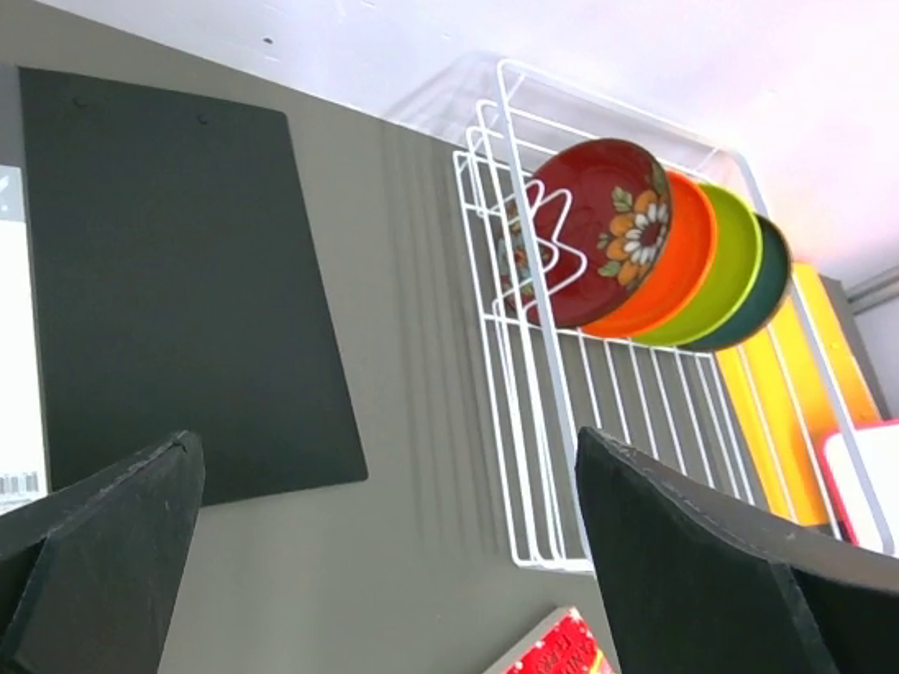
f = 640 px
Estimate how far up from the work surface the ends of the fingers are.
The fingertips are 26.4 cm off the work surface.
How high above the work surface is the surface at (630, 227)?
The surface at (630, 227) is 12.2 cm above the work surface.
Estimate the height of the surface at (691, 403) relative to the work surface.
The surface at (691, 403) is 0.0 cm above the work surface.
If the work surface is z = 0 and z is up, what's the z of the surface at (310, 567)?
The surface at (310, 567) is 0.0 cm above the work surface.
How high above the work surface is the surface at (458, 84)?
The surface at (458, 84) is 6.0 cm above the work surface.
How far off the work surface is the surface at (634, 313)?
Relative to the work surface, the height of the surface at (634, 313) is 7.3 cm.
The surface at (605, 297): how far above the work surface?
Measured up from the work surface, the surface at (605, 297) is at 9.3 cm.
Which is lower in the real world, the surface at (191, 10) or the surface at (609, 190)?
The one that's lower is the surface at (191, 10).
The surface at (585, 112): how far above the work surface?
Measured up from the work surface, the surface at (585, 112) is at 8.1 cm.
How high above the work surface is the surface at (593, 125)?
Measured up from the work surface, the surface at (593, 125) is at 7.2 cm.
